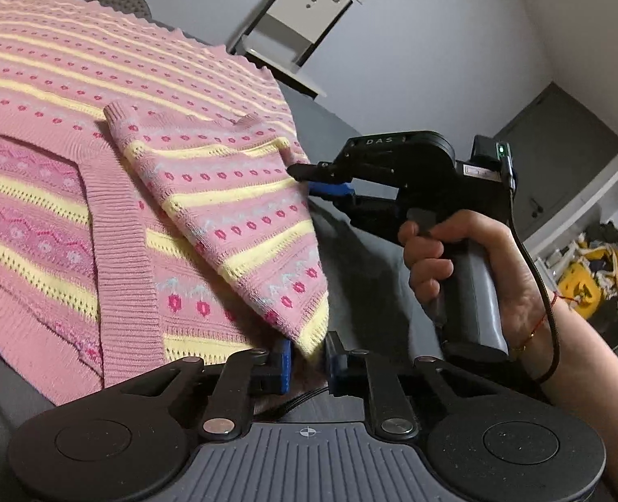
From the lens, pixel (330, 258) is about 9.7 inches away.
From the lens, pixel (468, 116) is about 81.0 inches away.
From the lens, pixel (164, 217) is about 6.2 inches away.
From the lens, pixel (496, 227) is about 7.3 inches away.
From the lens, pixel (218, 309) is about 5.7 inches away.
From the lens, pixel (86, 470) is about 1.3 inches away.
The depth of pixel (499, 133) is 88.9 inches.
